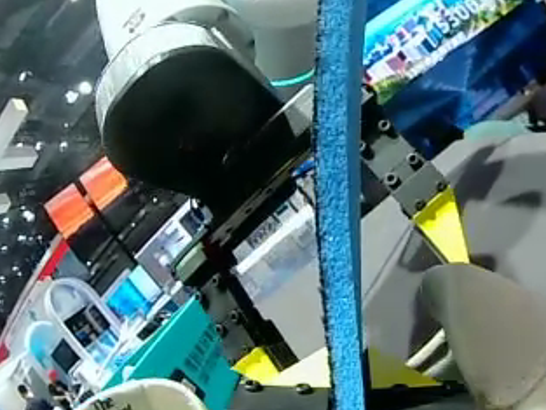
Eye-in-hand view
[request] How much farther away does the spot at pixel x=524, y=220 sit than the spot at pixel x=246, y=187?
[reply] about 11.8 cm
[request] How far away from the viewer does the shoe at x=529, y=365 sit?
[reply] about 6.9 cm
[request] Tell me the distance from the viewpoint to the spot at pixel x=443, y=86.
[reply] about 212.9 cm
